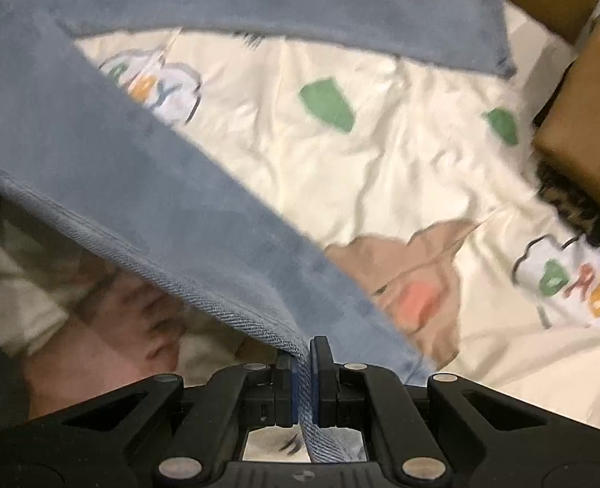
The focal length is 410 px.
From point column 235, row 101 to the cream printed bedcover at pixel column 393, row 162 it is 17.7 centimetres.
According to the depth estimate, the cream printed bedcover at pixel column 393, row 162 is 39.7 centimetres from the camera.
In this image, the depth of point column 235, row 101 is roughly 42.8 centimetres.
